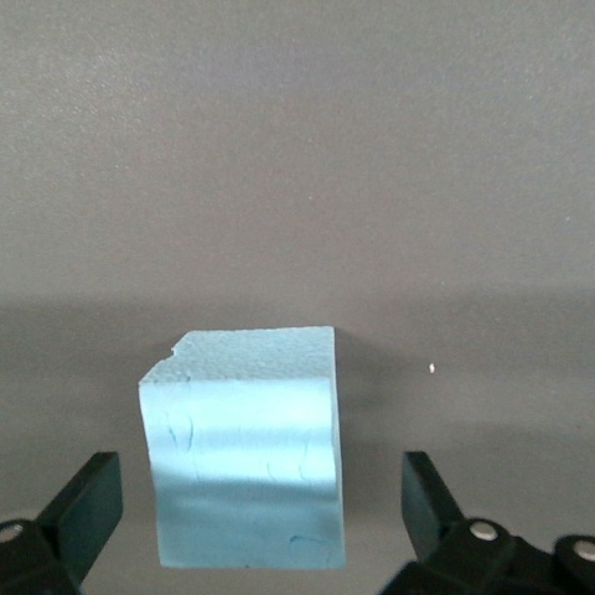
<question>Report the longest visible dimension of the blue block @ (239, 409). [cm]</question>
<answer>7.9 cm.</answer>
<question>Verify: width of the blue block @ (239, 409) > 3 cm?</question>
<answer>Yes.</answer>
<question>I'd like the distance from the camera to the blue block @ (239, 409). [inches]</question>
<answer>5.0 in.</answer>
